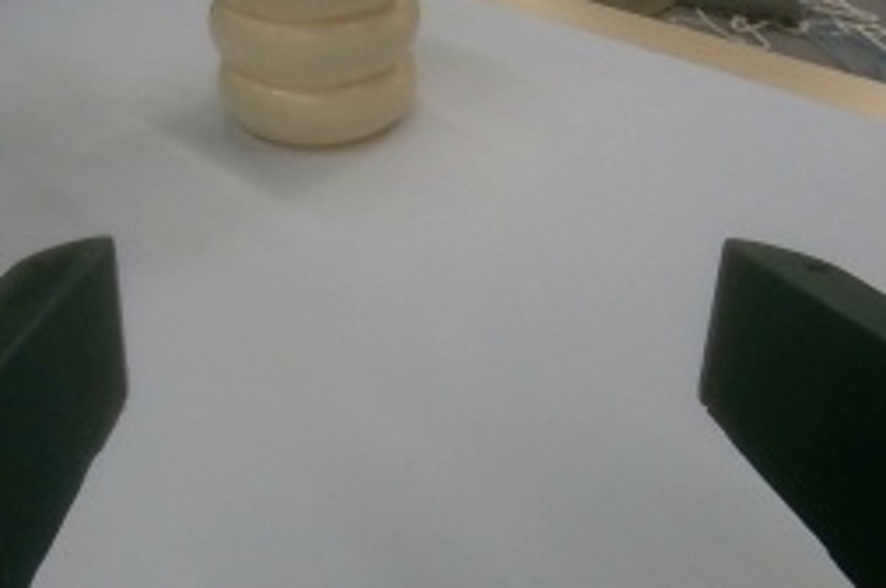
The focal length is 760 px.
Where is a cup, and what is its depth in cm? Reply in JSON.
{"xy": [313, 19], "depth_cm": 33.1}
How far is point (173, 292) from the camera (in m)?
0.295
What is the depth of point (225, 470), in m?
0.230
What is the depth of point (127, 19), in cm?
50.9
